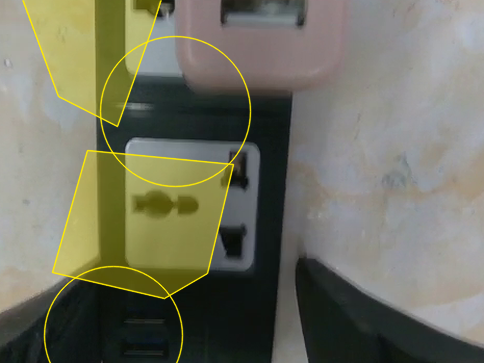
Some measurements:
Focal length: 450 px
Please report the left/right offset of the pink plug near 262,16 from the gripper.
0.4 in to the right.
